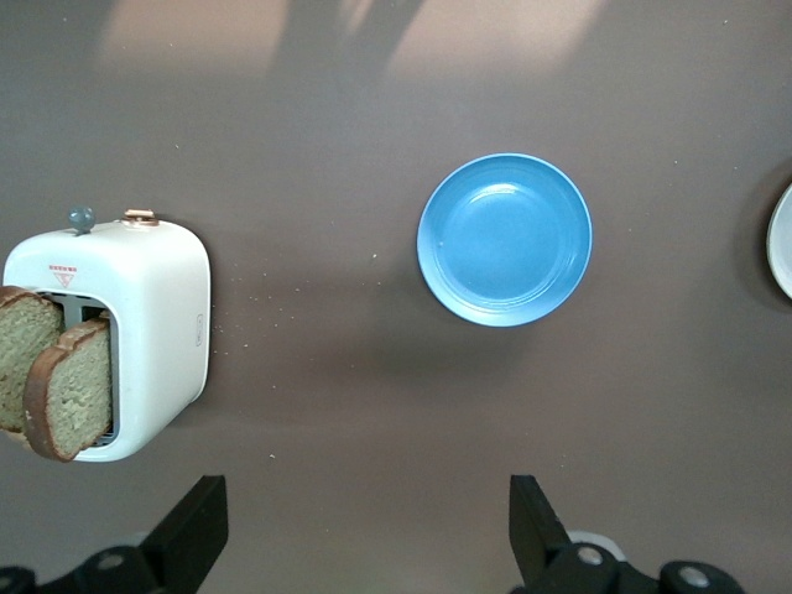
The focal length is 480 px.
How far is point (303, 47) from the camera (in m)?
0.524
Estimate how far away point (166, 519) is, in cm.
12.1
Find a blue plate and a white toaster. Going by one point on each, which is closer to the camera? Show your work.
Blue plate: at (504, 239), depth ≈ 56.4 cm
White toaster: at (146, 335), depth ≈ 44.3 cm
Comparison: 44.3 < 56.4
Answer: white toaster
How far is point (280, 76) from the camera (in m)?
0.531
